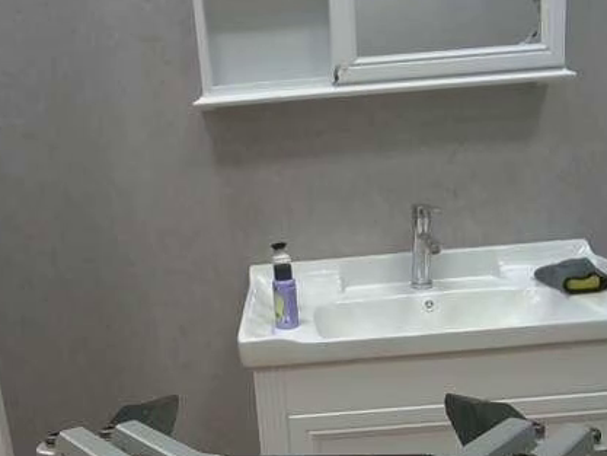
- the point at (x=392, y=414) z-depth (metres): 0.95
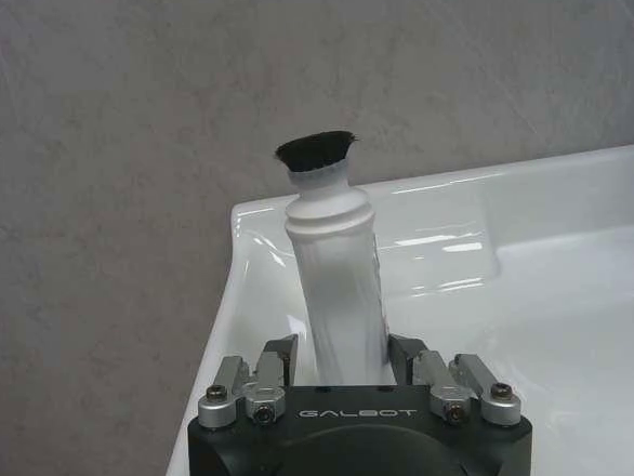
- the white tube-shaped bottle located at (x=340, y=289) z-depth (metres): 0.18
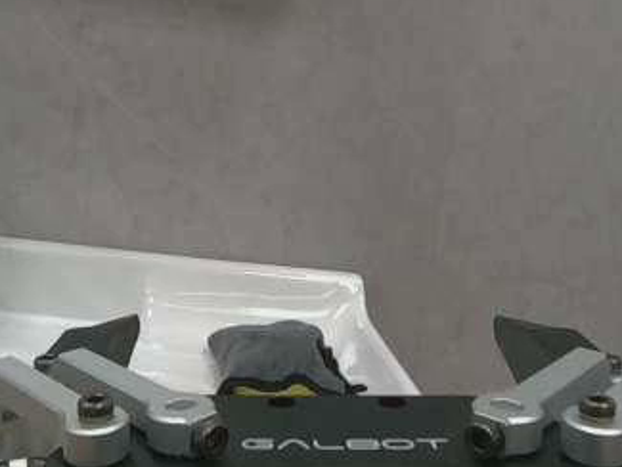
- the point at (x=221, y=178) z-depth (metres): 0.75
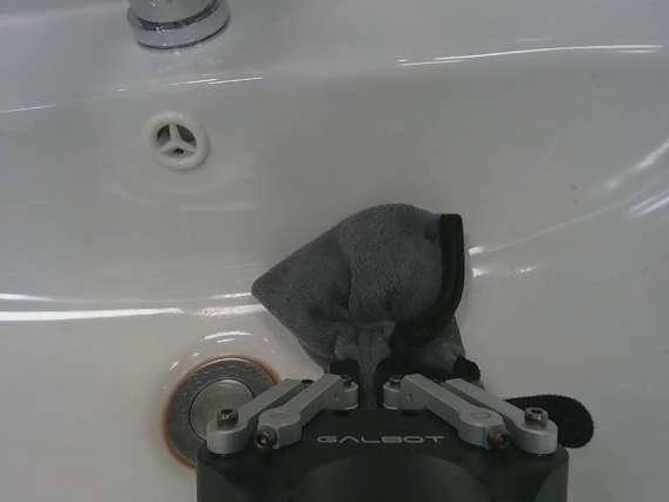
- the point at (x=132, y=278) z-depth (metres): 0.28
